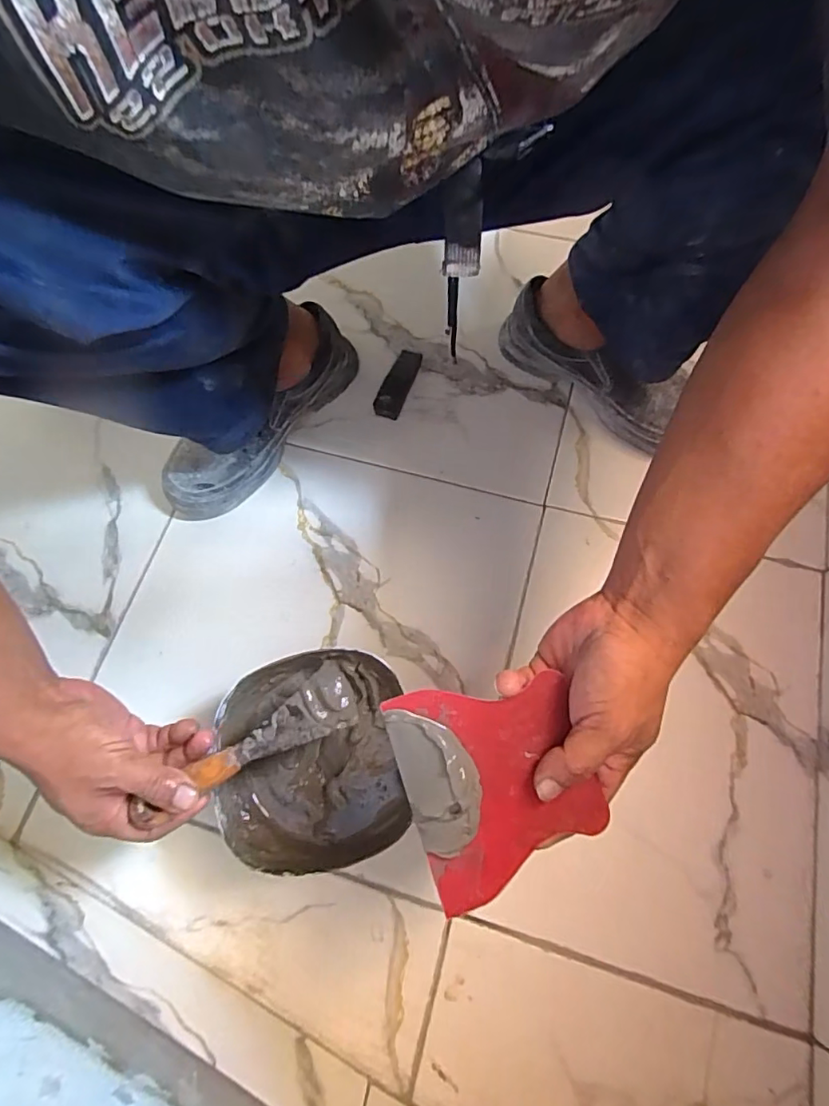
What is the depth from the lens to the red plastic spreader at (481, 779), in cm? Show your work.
Edge pixels: (418, 689), (490, 903)
True size across the line of sight: about 13.0 cm
Apparent size = sqrt((490 - 418)^2 + (903 - 689)^2) = 226 px
Focal length: about 530 px
Depth = focal length * true size / apparent size = 530 * 13.0 / 226 = 30.5 cm
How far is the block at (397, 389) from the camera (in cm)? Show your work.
Edge pixels: (412, 351), (382, 417)
True size across the line of sight: about 8.8 cm
Apparent size = sqrt((412 - 382)^2 + (417 - 351)^2) = 72 px
Depth = focal length * true size / apparent size = 530 * 8.8 / 72 = 64.8 cm
